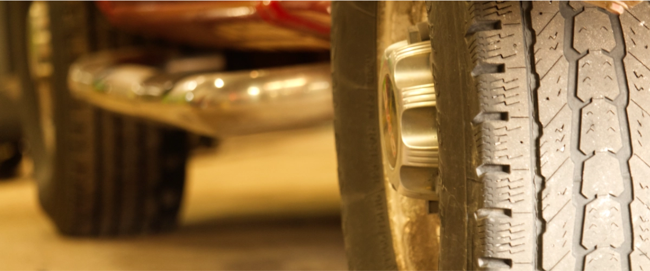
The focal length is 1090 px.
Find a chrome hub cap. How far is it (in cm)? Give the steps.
Location: (409, 120)
Opposite edges: (404, 41), (413, 196)
Span in the image = √((413 - 404)² + (196 - 41)²) = 155 px
Actual span ≈ 17.0 cm
Depth = focal length · actual span / span in the image = 1090 · 17.0 / 155 = 119.5 cm
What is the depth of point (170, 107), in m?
1.75
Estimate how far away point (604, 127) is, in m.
1.04
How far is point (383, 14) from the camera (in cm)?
132.2
